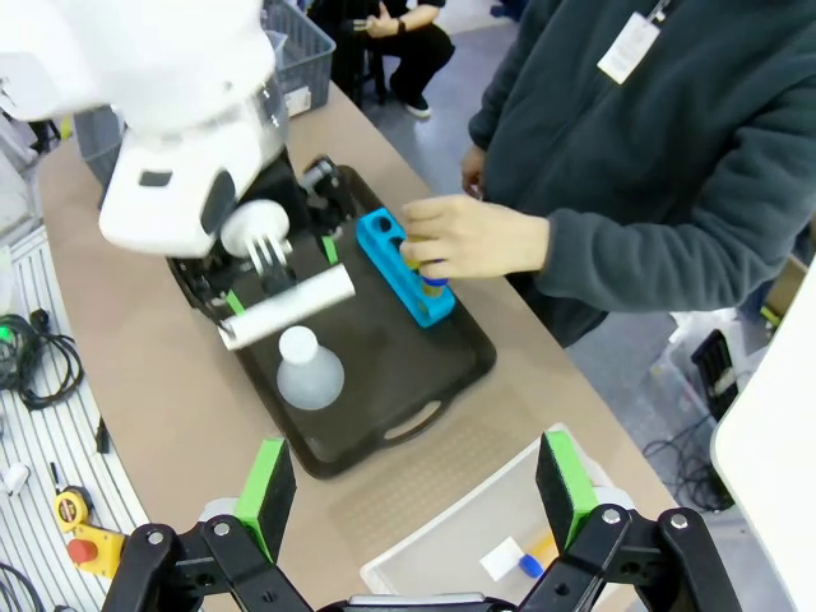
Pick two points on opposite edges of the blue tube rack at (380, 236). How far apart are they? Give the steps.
Physical size ≈ 17.4 cm
Edges: (366, 215), (442, 317)
Size in pixels = √((442 − 366)² + (317 − 215)²) = 127 px
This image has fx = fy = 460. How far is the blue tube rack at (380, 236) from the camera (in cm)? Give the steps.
Depth = focal length × physical size / size in pixels = 460 × 17.4 / 127 = 63.0 cm
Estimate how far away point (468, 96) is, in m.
2.15
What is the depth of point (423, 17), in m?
1.55
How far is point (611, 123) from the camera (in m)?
0.49
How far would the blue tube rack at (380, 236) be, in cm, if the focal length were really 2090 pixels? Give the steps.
Depth = focal length × physical size / size in pixels = 2090 × 17.4 / 127 = 286.3 cm
